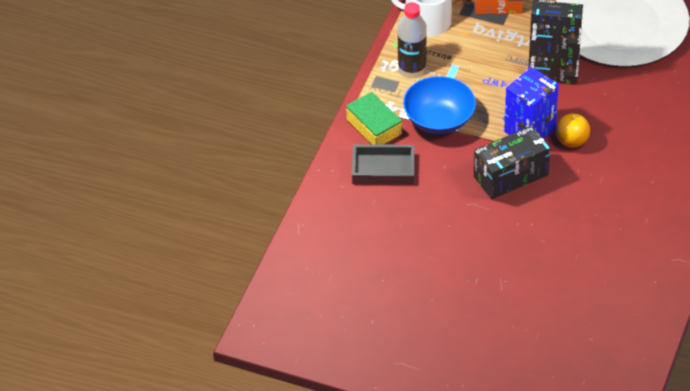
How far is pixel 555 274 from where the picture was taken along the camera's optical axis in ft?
14.132

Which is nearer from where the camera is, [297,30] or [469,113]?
[469,113]

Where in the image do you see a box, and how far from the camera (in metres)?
(531,103), 4.410 metres

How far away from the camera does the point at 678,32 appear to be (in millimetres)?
4671

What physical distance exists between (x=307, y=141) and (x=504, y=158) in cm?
146.2

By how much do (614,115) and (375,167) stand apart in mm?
466

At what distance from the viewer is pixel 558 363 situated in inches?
164.46

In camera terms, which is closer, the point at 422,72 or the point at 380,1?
the point at 422,72

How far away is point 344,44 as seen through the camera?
6.012m

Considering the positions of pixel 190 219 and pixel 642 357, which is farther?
pixel 190 219

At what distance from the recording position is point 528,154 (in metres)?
4.394

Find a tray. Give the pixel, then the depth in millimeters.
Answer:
[382, 164], 4483 millimeters

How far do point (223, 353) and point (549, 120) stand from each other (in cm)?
77.2

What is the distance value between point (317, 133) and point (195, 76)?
35.7 centimetres

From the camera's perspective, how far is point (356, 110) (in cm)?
452.1

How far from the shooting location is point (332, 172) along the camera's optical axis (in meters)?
4.477

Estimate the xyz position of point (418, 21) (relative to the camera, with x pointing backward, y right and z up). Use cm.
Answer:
(-453.3, 13.7, 32.3)

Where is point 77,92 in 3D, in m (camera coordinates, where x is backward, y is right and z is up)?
(-5.922, -0.650, 0.250)

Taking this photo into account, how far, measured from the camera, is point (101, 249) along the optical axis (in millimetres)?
5593
